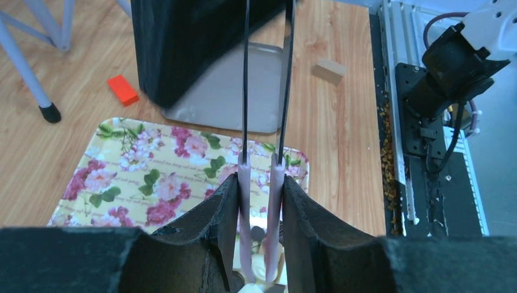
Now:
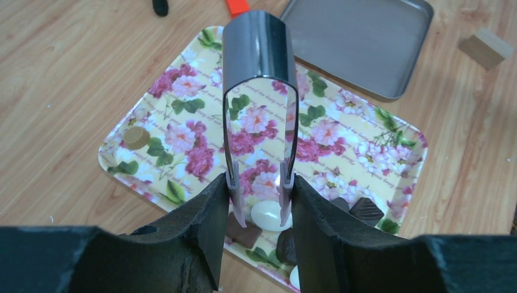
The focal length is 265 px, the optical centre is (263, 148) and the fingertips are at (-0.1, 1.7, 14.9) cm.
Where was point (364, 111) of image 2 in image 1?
[255, 149]
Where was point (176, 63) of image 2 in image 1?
[82, 163]
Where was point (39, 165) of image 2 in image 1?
out of view
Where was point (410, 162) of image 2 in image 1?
[300, 177]
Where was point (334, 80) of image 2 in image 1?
[226, 131]
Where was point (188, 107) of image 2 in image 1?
[106, 197]
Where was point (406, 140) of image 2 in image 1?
[294, 160]
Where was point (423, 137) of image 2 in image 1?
[303, 154]
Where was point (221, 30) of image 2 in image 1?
[116, 120]
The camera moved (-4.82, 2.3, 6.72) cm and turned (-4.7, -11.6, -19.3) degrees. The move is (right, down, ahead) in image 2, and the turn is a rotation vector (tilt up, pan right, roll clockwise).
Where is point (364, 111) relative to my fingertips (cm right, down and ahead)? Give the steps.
Same point in image 1: (255, 149)
Lens distortion: small
With the camera's turn undone = (255, 149) rotated by (4.7, 11.6, 19.3) degrees = (312, 134)
Shift in x = 312 - 364 = -52 px
Pixels from centre = 312 - 263 = 49 px
Depth = (focal length × move right - pixels from centre × move ahead) / shift = (265 × (-4.82) - 49 × 6.72) / (-52) = (-1277.3 - 329.28) / (-52) = -1606.58 / (-52) = 30.9 cm
Right of the camera = (x - centre x) × depth / focal length = (364 - 263) × 30.9 / 265 = 11.8 cm
Down from the camera = (y - centre y) × depth / focal length = (111 - 148) × 30.9 / 265 = -4.3 cm
Offset = (right, down, depth) - fingertips = (11.8, -4.3, 30.9) - (-0.1, 1.7, 14.9) = (11.9, -6.0, 16.0) cm
Between the fingers? no
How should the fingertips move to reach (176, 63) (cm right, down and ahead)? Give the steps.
Same point in image 1: (82, 163)
Lens distortion: small
With the camera's turn undone = (82, 163) rotated by (4.7, 11.6, 19.3) degrees = (158, 95)
Shift in y = 95 - 63 = 32 px
Pixels from centre = 95 - 148 = -53 px
Depth = (focal length × move down - pixels from centre × move ahead) / shift = (265 × 2.3 - (-53) × 6.72) / 32 = (609.5 - (-356.16)) / 32 = 965.66 / 32 = 30.2 cm
Right of the camera = (x - centre x) × depth / focal length = (176 - 263) × 30.2 / 265 = -9.9 cm
Down from the camera = (y - centre y) × depth / focal length = (63 - 148) × 30.2 / 265 = -9.7 cm
Offset = (right, down, depth) - fingertips = (-9.9, -9.7, 30.2) - (-0.1, 1.7, 14.9) = (-9.8, -11.4, 15.3) cm
Between the fingers? no
